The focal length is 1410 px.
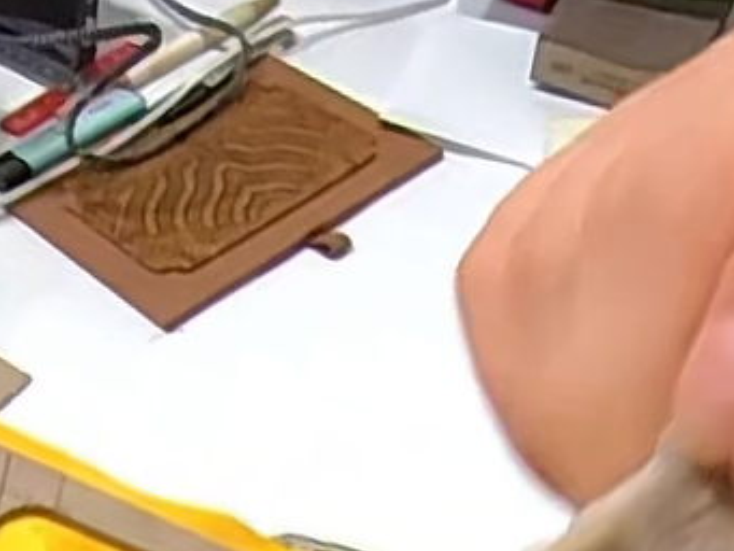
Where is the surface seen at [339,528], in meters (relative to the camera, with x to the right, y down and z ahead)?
(-0.011, 0.093, 0.525)

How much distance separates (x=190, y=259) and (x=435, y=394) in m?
0.110

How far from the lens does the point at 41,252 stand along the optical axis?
1.856 feet

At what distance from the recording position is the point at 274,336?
54.2 centimetres

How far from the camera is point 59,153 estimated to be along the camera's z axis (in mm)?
594

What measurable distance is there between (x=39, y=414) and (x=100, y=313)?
0.050 meters

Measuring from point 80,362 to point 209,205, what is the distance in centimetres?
9.0

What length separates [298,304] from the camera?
21.70 inches

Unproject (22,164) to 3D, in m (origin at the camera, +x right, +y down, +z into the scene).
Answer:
(-0.150, -0.048, 0.601)

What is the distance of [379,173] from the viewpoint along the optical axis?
59.6cm

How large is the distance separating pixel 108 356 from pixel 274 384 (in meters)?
0.064

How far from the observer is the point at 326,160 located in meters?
0.599

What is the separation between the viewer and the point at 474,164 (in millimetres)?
607

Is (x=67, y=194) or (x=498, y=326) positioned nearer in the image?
(x=498, y=326)

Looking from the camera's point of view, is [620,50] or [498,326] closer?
[498,326]

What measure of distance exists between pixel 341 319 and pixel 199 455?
0.268ft

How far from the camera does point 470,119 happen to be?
0.638m

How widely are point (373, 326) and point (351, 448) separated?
0.171 ft

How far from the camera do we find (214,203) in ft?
1.885

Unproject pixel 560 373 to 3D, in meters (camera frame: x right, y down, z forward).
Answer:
(0.021, 0.011, 0.157)
